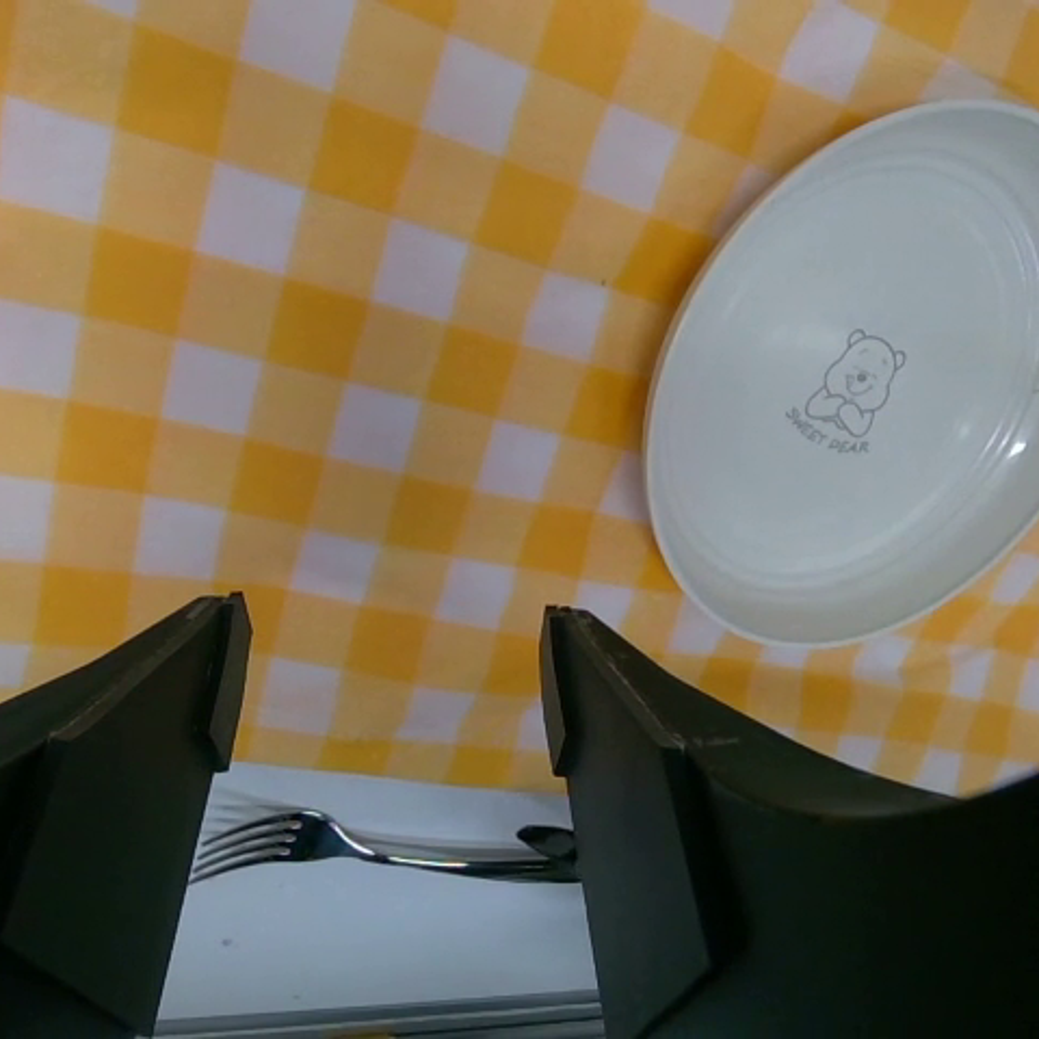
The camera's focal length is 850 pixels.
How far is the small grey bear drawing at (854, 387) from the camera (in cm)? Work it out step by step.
Real span ≈ 3.4 cm
Opposite edges: (834, 423), (882, 340)
Span in the image = √((882 − 834)² + (423 − 340)²) = 96 px
Distance = focal length × real span / span in the image = 850 × 3.4 / 96 = 30.1 cm
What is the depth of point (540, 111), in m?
0.246
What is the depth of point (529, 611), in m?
0.314
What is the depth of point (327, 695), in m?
0.305
